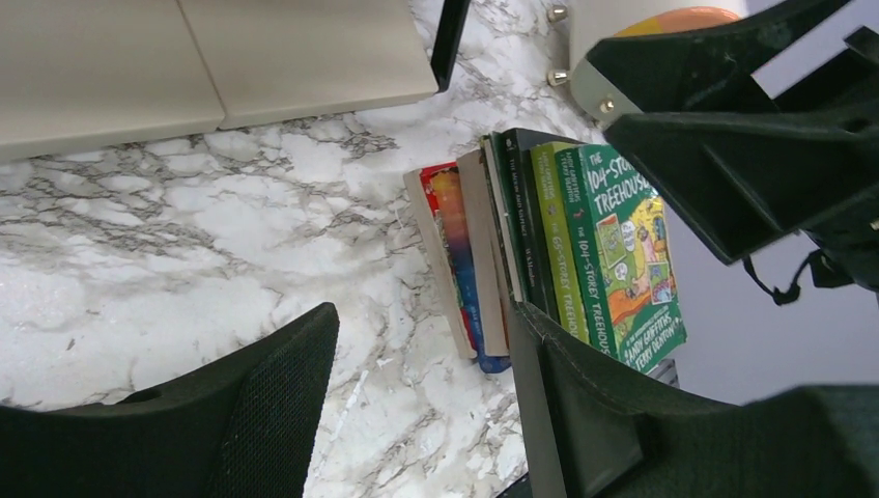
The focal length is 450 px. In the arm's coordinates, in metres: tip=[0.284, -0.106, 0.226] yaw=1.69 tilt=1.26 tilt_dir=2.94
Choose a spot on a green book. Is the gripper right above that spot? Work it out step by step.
Green book: pixel (569, 301)
Going straight down, the gripper lands at: (202, 340)
Gap right in the picture ≈ 0.236 m
Gap up in the picture ≈ 0.035 m
Picture right, in the arm's axes = (cos(yaw), sin(yaw)) = (cos(1.69), sin(1.69)) = (-0.119, 0.993)
Picture up, in the arm's axes = (-sin(yaw), cos(yaw)) = (-0.993, -0.119)
Move = gap right × picture right + gap up × picture up = 0.236 × (-0.119, 0.993) + 0.035 × (-0.993, -0.119) = (-0.063, 0.230) m
New position = tip + move = (0.284, -0.106) + (-0.063, 0.230) = (0.221, 0.124) m
Length of the move = √((-0.063)² + 0.230²) = 0.238 m
Lined up (within 0.02 m)? 0.238 ≥ 0.02, so no
